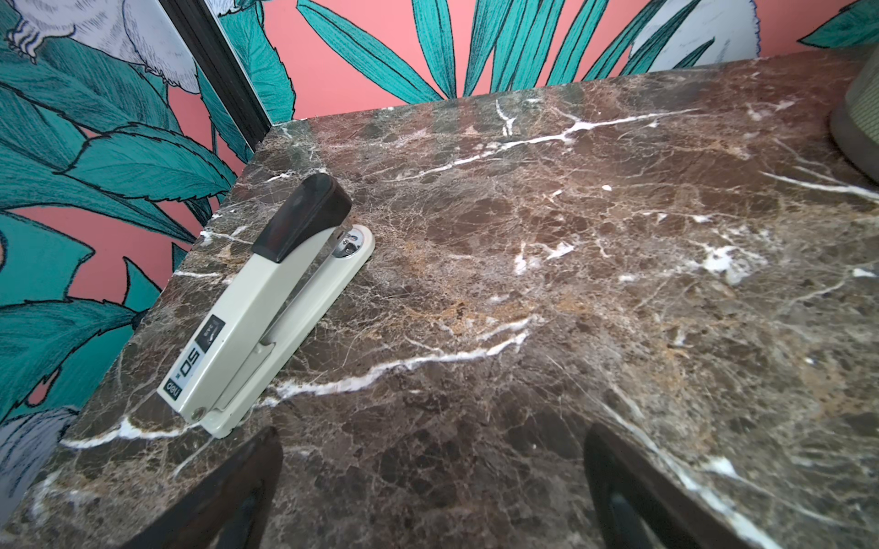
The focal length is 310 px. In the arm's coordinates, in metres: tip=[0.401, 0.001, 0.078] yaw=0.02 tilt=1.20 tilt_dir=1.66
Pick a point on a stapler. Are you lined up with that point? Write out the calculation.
Stapler: at (266, 304)
Going straight down, the gripper lands at: (450, 482)
Offset right in the image ≈ -0.097 m
Offset up in the image ≈ 0.076 m
Image right, in the arm's axes = (cos(yaw), sin(yaw)) = (cos(0.02), sin(0.02)) = (1.000, 0.020)
Image up, in the arm's axes = (-sin(yaw), cos(yaw)) = (-0.020, 1.000)
Move = offset right * image right + offset up * image up = -0.097 * (1.000, 0.020) + 0.076 * (-0.020, 1.000) = (-0.099, 0.074) m
Goal = tip + move = (0.401, 0.001) + (-0.099, 0.074) = (0.302, 0.075) m
Length of the move = sqrt((-0.099)^2 + 0.074^2) = 0.124 m
Lined up (within 0.02 m)? 0.124 >= 0.02, so no
